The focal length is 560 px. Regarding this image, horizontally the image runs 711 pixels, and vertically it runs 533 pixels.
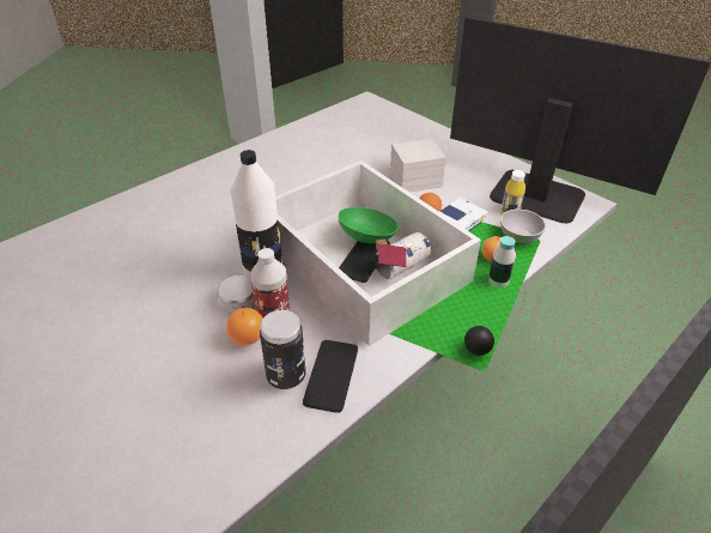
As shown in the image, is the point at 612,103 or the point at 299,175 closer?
the point at 612,103

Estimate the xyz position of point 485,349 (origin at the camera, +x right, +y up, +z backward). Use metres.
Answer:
(0.244, -0.155, -1.068)

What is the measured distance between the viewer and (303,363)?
3.369ft

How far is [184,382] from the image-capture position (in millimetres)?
1051

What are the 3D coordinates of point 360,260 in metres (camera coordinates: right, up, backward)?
(0.011, 0.014, -1.288)

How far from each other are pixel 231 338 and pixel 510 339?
140.9 centimetres

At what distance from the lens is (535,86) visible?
132.2 cm

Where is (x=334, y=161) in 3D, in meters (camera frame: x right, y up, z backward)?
(-0.063, 0.310, -1.630)

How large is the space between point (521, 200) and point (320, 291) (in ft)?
1.86

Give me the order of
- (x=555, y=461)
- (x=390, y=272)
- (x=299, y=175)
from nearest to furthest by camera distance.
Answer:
(x=390, y=272) < (x=299, y=175) < (x=555, y=461)

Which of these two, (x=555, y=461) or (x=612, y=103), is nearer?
(x=612, y=103)

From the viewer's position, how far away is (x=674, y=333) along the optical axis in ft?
7.33

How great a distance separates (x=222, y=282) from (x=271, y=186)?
9.62 inches

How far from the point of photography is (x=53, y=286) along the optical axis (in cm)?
123.6

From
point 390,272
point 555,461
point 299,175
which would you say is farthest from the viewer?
point 555,461

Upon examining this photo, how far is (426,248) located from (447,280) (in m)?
0.11

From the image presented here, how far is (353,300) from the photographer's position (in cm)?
108.5

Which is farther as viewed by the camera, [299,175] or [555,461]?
[555,461]

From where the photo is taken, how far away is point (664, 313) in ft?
7.59

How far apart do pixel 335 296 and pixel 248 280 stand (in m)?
0.20

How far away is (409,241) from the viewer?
1.25 m

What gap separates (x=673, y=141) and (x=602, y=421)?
1.07 m

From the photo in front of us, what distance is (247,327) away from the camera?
1.07 meters
